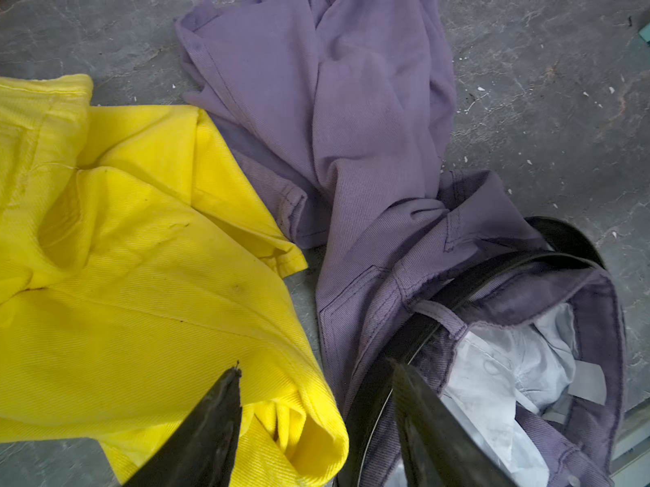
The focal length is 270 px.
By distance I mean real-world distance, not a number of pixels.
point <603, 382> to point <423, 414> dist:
28 centimetres
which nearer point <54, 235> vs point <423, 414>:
point <423, 414>
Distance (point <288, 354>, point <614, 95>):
54 centimetres
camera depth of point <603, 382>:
24 centimetres
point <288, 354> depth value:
17 centimetres
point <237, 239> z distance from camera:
24 centimetres
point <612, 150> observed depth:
36 centimetres
